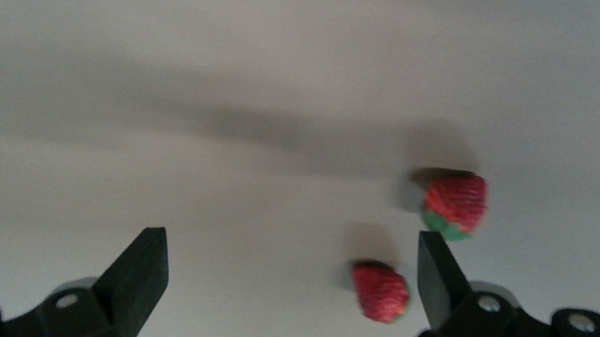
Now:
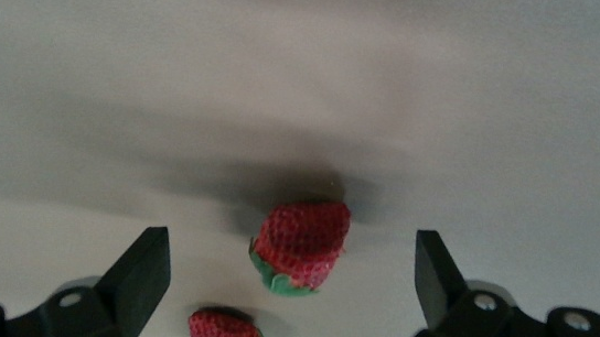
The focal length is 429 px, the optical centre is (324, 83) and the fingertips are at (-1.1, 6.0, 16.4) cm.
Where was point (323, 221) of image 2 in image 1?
[474, 188]
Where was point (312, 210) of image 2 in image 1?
[464, 181]
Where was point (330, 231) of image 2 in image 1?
[480, 195]
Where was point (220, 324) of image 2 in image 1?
[379, 273]
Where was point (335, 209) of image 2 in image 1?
[479, 180]
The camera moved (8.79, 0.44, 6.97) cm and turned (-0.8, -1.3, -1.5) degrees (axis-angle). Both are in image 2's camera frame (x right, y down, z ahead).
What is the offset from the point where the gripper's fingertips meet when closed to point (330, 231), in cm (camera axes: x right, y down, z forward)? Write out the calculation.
Match in image 1: (480, 195)
Lens distortion: small
Corrected for the turn = (480, 195) rotated by (0.8, 1.3, 1.5) degrees = (488, 194)
Shift in x = 488 - 330 = 158 px
Pixels from centre = 488 - 324 = 164 px
Depth = (focal length * move right - pixels from centre * move ahead) / shift = (429 * 8.79 - 164 * 6.97) / 158 = (3770.91 - 1143.08) / 158 = 2627.83 / 158 = 16.6 cm
Right of the camera = (x - centre x) * depth / focal length = (330 - 324) * 16.6 / 429 = 0.2 cm
Down from the camera = (y - centre y) * depth / focal length = (231 - 83) * 16.6 / 429 = 5.7 cm
Offset = (right, down, depth) - fingertips = (0.2, 5.7, 16.6) - (-1.1, 6.0, 16.4) = (1.3, -0.3, 0.2) cm
Between the fingers? yes
